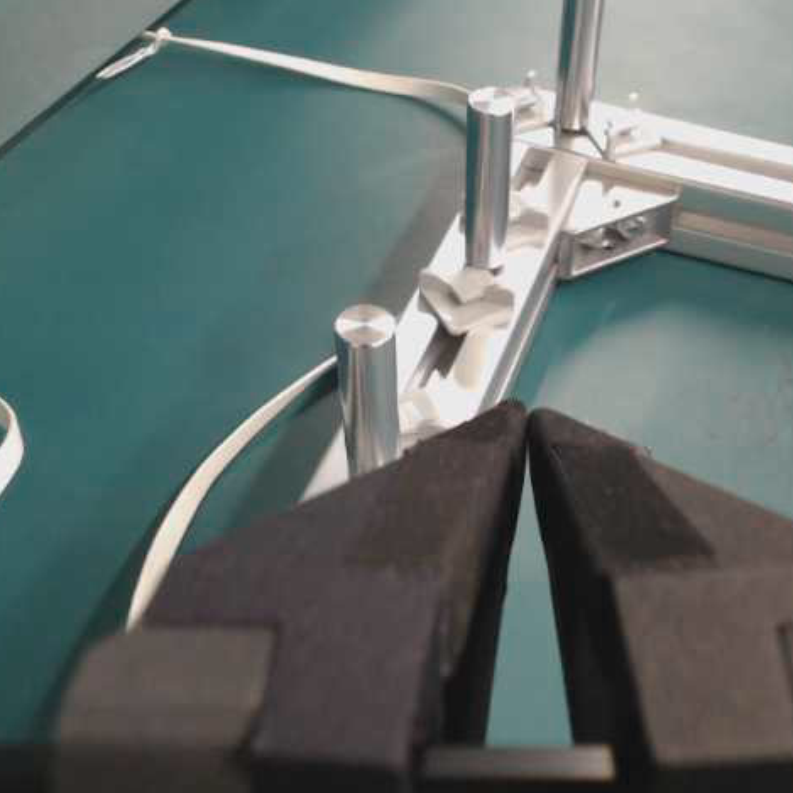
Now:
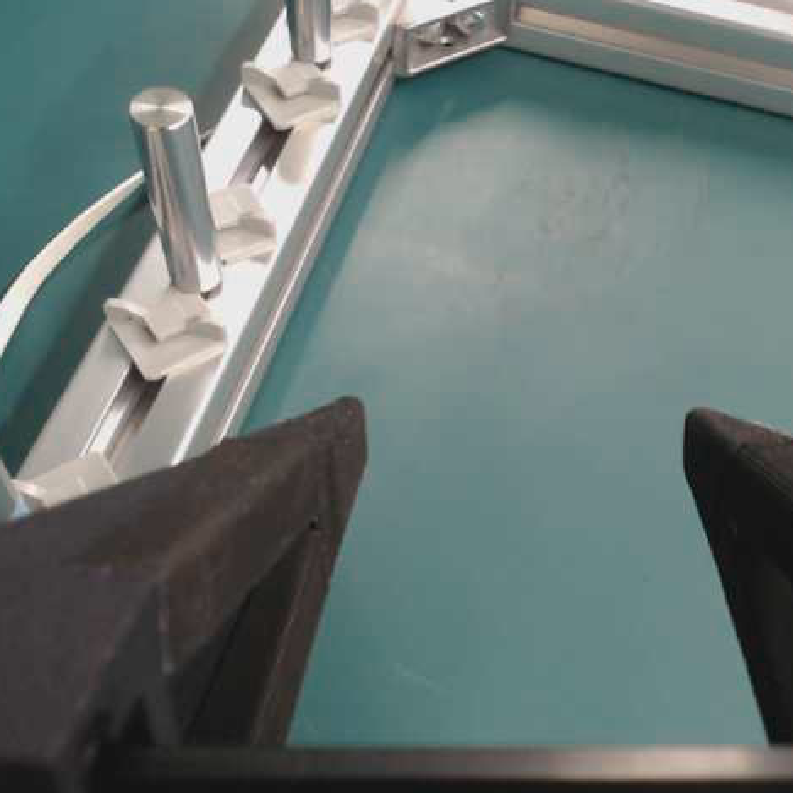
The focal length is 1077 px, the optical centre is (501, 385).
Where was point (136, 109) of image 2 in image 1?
[341, 326]
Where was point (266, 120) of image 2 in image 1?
[441, 325]
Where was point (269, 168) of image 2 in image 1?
[443, 372]
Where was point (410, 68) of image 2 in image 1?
[572, 271]
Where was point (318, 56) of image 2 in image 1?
[492, 262]
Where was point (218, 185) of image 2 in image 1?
[399, 391]
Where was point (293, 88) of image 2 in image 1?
[469, 294]
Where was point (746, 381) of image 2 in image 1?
out of view
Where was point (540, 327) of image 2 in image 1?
hidden
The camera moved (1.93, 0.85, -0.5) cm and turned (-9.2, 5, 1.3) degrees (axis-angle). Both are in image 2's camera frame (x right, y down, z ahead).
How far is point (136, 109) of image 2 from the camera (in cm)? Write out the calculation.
Match in image 1: (341, 326)
Lens distortion: small
With the camera's turn undone = (341, 326) rotated by (9.2, -5, -1.3) degrees = (235, 152)
Disparity in x = 235 - 136 = 99 px
Pixels from centre = 235 - 501 = -266 px
Depth = (focal length × move right - pixels from centre × move ahead) / disparity = (1077 × 1.93 - (-266) × (-0.5)) / 99 = (2078.61 - 133) / 99 = 1945.61 / 99 = 19.7 cm
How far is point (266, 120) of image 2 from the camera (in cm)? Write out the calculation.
Match in image 1: (441, 325)
Lens distortion: small
With the camera's turn undone = (441, 325) rotated by (9.2, -5, -1.3) degrees = (340, 150)
Disparity in x = 340 - 266 = 74 px
Pixels from centre = 340 - 501 = -161 px
Depth = (focal length × move right - pixels from centre × move ahead) / disparity = (1077 × 1.93 - (-161) × (-0.5)) / 74 = (2078.61 - 80.5) / 74 = 1998.11 / 74 = 27.0 cm
